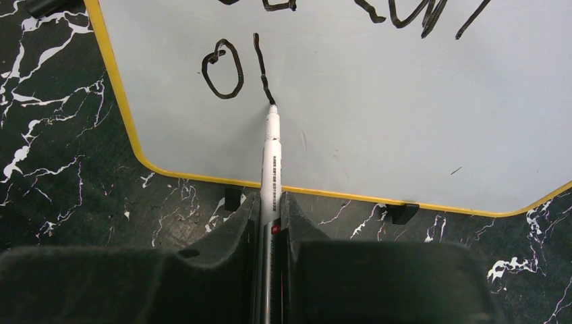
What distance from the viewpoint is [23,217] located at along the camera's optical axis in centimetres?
24.0

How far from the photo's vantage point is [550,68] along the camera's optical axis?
0.516 ft

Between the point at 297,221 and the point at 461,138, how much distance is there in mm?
155

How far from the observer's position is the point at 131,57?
156 mm

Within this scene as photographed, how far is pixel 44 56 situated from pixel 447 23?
0.30 meters

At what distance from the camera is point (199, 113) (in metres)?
0.19

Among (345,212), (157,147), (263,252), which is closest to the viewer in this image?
(263,252)

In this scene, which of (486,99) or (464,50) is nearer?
(464,50)

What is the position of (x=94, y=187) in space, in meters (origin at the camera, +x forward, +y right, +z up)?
(0.249, -0.165, -0.020)

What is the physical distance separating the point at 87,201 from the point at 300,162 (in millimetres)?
186

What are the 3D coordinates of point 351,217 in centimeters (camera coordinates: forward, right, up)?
(28.8, 6.4, -5.2)

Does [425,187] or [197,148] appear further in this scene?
[425,187]

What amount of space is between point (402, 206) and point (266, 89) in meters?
0.17

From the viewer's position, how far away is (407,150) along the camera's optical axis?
21.1cm

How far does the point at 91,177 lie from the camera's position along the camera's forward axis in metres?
0.25

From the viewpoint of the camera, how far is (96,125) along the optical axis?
0.820 feet

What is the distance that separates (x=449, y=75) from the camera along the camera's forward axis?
0.16m

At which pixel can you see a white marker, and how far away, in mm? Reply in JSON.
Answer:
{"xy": [272, 155], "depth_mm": 147}
